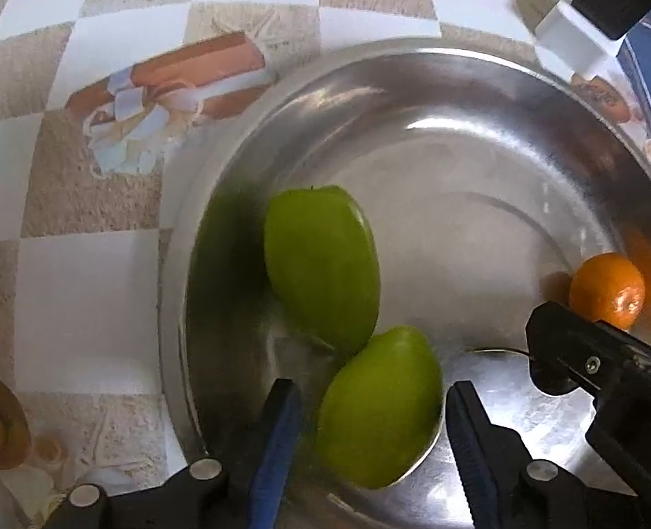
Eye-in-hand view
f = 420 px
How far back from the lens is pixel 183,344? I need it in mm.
115 millimetres
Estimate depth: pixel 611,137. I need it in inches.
6.4 inches
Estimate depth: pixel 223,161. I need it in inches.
5.1 inches
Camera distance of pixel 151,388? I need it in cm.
13.9 centimetres
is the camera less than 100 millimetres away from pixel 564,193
no
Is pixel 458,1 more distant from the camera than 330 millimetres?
no
